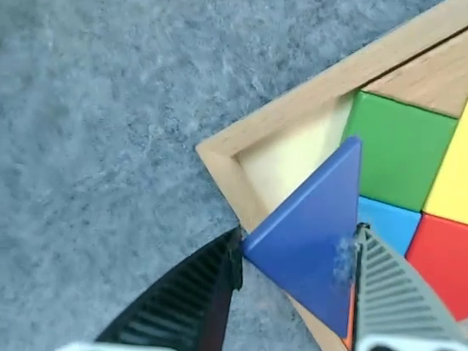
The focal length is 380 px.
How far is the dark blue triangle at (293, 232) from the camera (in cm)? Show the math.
Real span ~ 3.2 cm
Edge pixels: (255, 229), (352, 237)
Span in pixels = sqrt((352 - 255)**2 + (237 - 229)**2) = 97 px
Depth = focal length * real span / span in pixels = 380 * 3.2 / 97 = 12.5 cm
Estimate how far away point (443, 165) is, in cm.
13.5
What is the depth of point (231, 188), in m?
0.145
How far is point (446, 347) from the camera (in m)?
0.076
